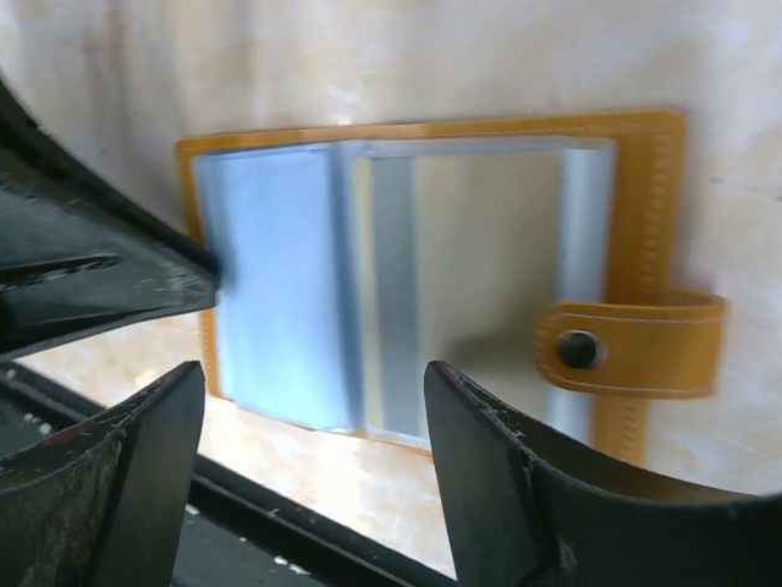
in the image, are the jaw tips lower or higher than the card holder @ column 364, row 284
lower

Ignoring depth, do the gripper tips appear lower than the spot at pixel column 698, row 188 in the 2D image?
yes

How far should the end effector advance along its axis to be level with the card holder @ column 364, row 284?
0.033 m

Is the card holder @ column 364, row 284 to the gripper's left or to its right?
right

